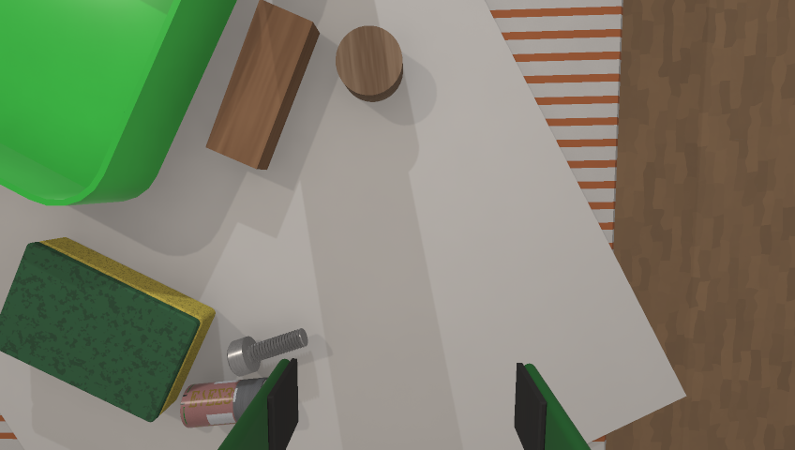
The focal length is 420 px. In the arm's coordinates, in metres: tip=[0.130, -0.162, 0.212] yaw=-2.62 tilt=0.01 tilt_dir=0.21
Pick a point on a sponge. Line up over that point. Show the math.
Sponge: pixel (102, 326)
Spot straight below the gripper: (408, 291)
Error right in the picture ~ -0.182 m
Error up in the picture ~ -0.018 m
Picture right, in the arm's axes = (cos(yaw), sin(yaw)) = (cos(-2.62), sin(-2.62)) = (-0.867, -0.498)
Picture up, in the arm's axes = (-sin(yaw), cos(yaw)) = (0.498, -0.867)
Move = error right * picture right + error up * picture up = -0.182 * (-0.867, -0.498) + (-0.018) * (0.498, -0.867) = (0.149, 0.106) m
Goal = tip + move = (0.130, -0.162) + (0.149, 0.106) = (0.279, -0.056) m
Length of the move = sqrt(0.149**2 + 0.106**2) = 0.183 m
Lined up before the move (within 0.02 m)? 0.183 >= 0.02, so no
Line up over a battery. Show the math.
Battery: pixel (217, 401)
Spot straight below the gripper: (408, 291)
Error right in the picture ~ -0.114 m
Error up in the picture ~ -0.065 m
Picture right, in the arm's axes = (cos(yaw), sin(yaw)) = (cos(-2.62), sin(-2.62)) = (-0.867, -0.498)
Picture up, in the arm's axes = (-sin(yaw), cos(yaw)) = (0.498, -0.867)
Move = error right * picture right + error up * picture up = -0.114 * (-0.867, -0.498) + (-0.065) * (0.498, -0.867) = (0.066, 0.113) m
Goal = tip + move = (0.130, -0.162) + (0.066, 0.113) = (0.196, -0.049) m
Length of the move = sqrt(0.066**2 + 0.113**2) = 0.131 m
Lined up before the move (within 0.02 m)? 0.131 >= 0.02, so no
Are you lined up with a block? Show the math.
Block: pixel (263, 85)
Spot straight below the gripper: (408, 291)
Error right in the picture ~ -0.084 m
Error up in the picture ~ 0.124 m
Picture right, in the arm's axes = (cos(yaw), sin(yaw)) = (cos(-2.62), sin(-2.62)) = (-0.867, -0.498)
Picture up, in the arm's axes = (-sin(yaw), cos(yaw)) = (0.498, -0.867)
Move = error right * picture right + error up * picture up = -0.084 * (-0.867, -0.498) + 0.124 * (0.498, -0.867) = (0.135, -0.066) m
Goal = tip + move = (0.130, -0.162) + (0.135, -0.066) = (0.265, -0.228) m
Length of the move = sqrt(0.135**2 + (-0.066)**2) = 0.150 m
Lined up (within 0.02 m)? 0.150 >= 0.02, so no
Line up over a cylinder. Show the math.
Cylinder: pixel (369, 63)
Spot straight below the gripper: (408, 291)
Error right in the picture ~ -0.023 m
Error up in the picture ~ 0.137 m
Picture right, in the arm's axes = (cos(yaw), sin(yaw)) = (cos(-2.62), sin(-2.62)) = (-0.867, -0.498)
Picture up, in the arm's axes = (-sin(yaw), cos(yaw)) = (0.498, -0.867)
Move = error right * picture right + error up * picture up = -0.023 * (-0.867, -0.498) + 0.137 * (0.498, -0.867) = (0.088, -0.107) m
Goal = tip + move = (0.130, -0.162) + (0.088, -0.107) = (0.218, -0.269) m
Length of the move = sqrt(0.088**2 + (-0.107)**2) = 0.139 m
Lined up before the move (within 0.02 m)? 0.139 >= 0.02, so no
